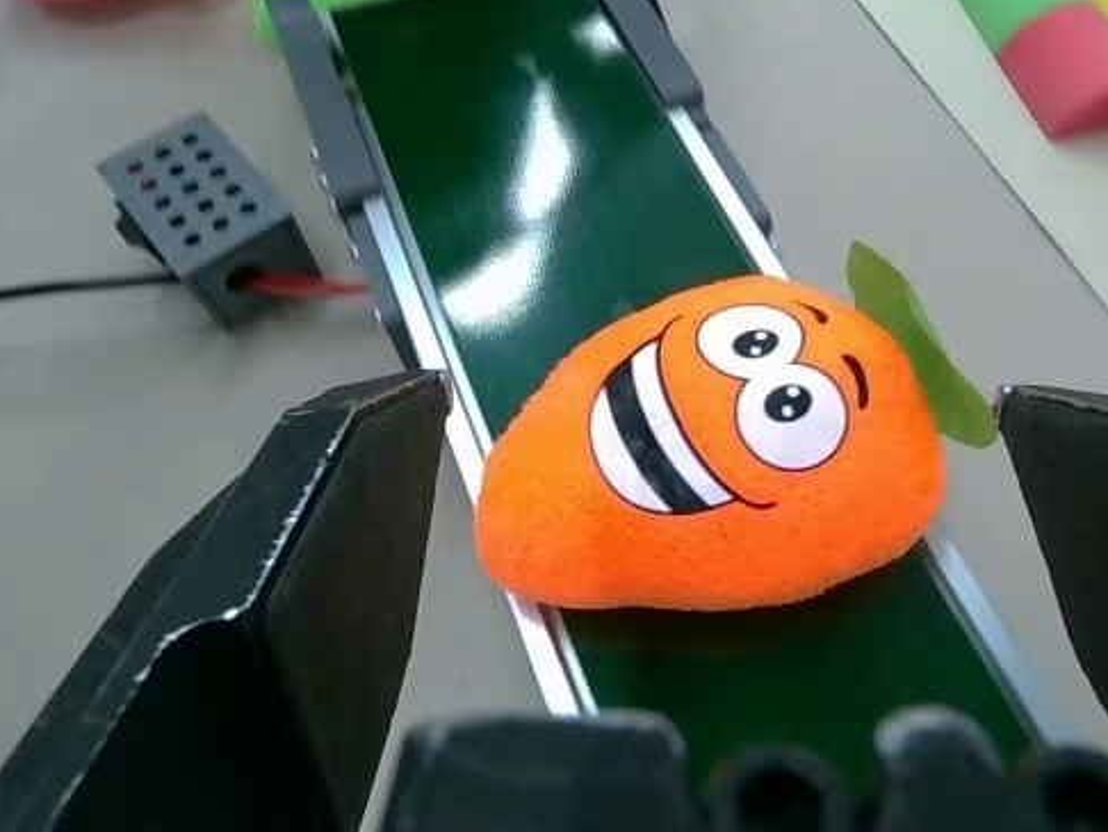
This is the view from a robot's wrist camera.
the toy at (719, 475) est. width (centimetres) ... 9.2
